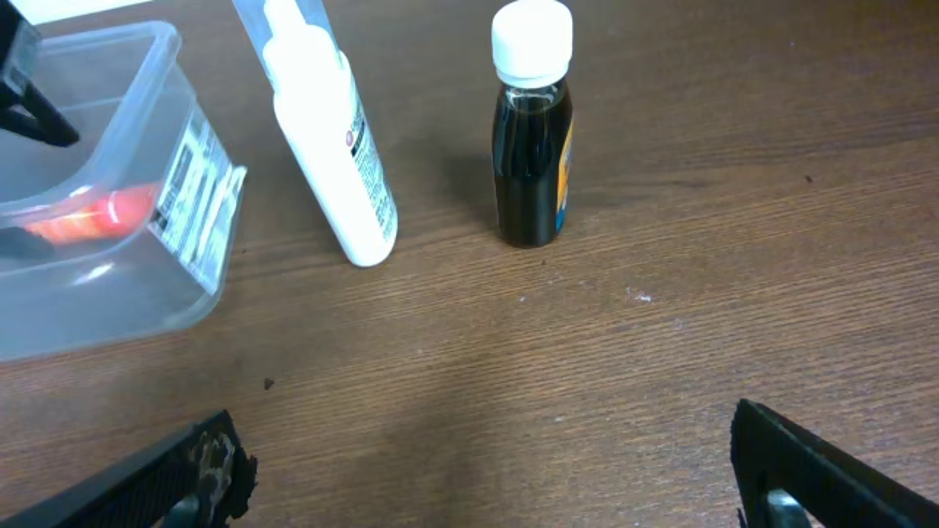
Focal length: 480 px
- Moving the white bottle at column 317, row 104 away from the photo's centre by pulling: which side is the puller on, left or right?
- Left
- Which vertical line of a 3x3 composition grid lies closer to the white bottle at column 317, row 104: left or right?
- Left
